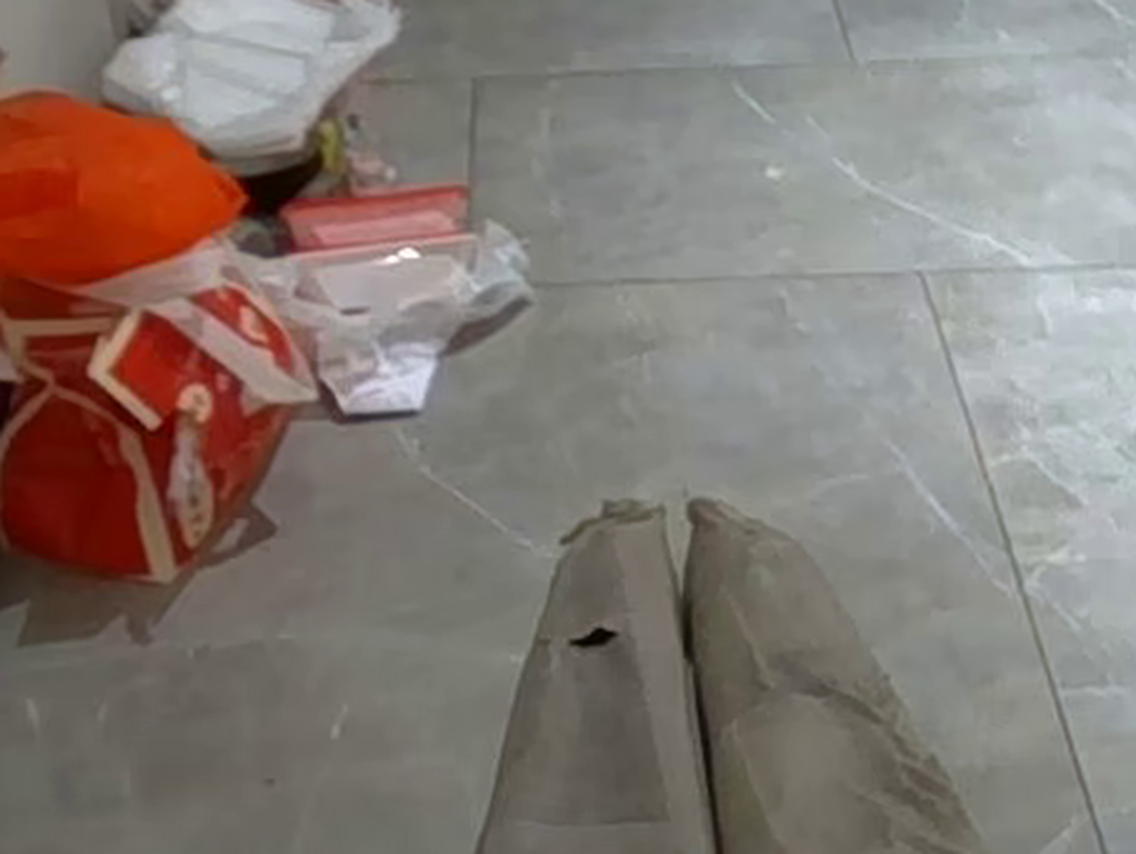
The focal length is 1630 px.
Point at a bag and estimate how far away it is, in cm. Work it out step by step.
Location: (81, 201)
Opposite edges: (53, 93), (184, 563)
Apparent span = √((184 − 53)² + (563 − 93)²) = 488 px
Real span ≈ 33.2 cm
Distance = focal length × real span ÷ apparent span = 1630 × 33.2 ÷ 488 = 110.9 cm
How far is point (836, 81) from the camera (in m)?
1.717
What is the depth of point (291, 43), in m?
1.539
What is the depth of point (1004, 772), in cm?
104.2
